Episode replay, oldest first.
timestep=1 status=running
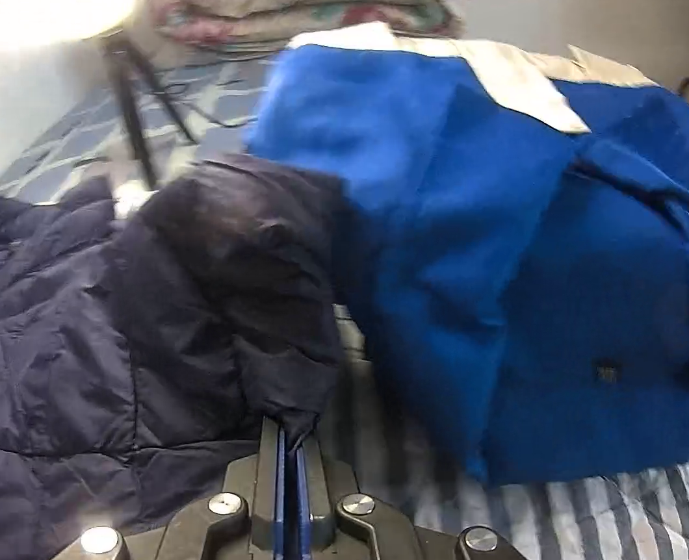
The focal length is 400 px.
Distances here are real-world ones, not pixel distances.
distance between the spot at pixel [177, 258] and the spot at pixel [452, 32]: 96.2 cm.
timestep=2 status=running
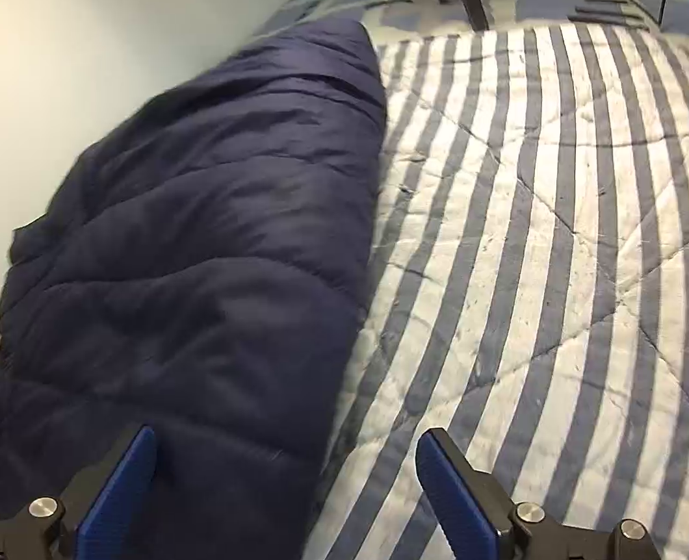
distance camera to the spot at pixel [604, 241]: 13.2 cm.
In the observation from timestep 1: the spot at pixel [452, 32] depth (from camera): 81.1 cm.
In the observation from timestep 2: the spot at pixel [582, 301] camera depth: 12.7 cm.
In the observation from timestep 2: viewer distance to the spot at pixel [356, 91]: 24.5 cm.
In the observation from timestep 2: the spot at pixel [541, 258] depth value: 14.3 cm.
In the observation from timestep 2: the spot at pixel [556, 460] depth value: 10.4 cm.
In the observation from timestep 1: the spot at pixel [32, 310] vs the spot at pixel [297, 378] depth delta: 8.3 cm.
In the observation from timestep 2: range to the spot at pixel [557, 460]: 10.4 cm.
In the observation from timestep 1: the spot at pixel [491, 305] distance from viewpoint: 13.0 cm.
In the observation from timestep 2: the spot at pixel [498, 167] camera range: 17.4 cm.
